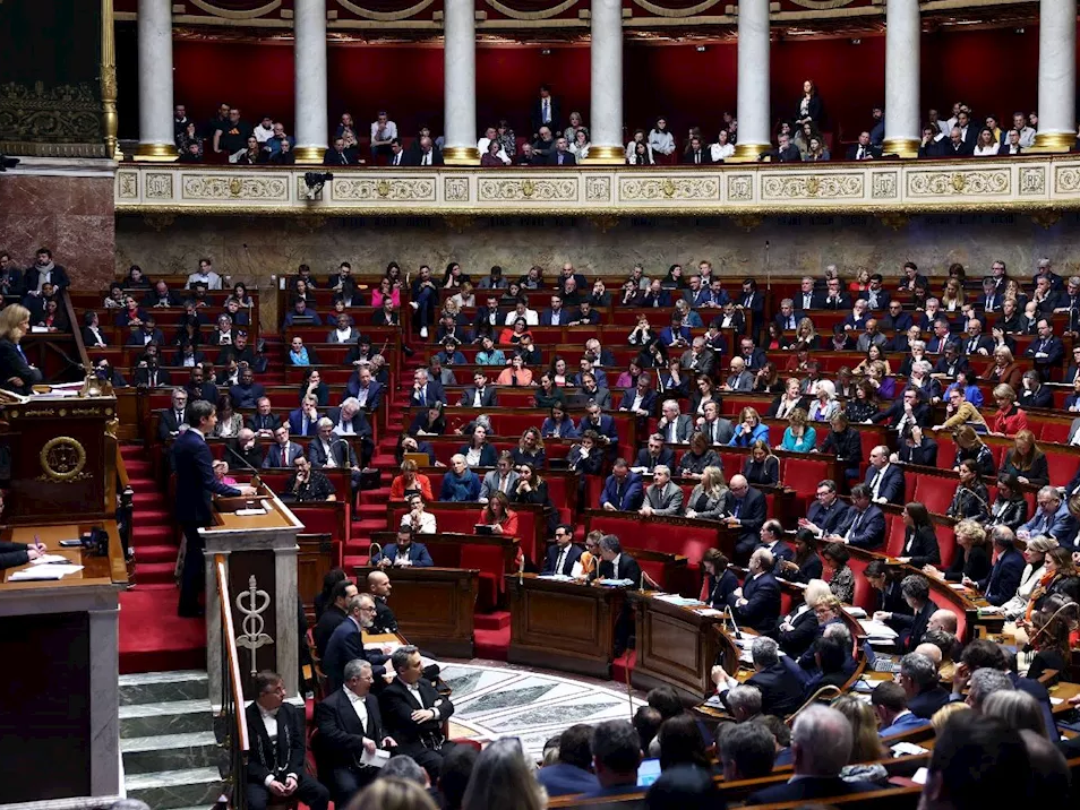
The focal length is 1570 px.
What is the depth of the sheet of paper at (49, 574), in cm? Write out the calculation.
Opposite edges: (8, 575), (81, 571)
Real size ≈ 34.4 cm
Size in the image = √((81 - 8)² + (575 - 571)²) = 73 px
Depth = focal length · real size / size in the image = 1570 · 34.4 / 73 = 739.8 cm
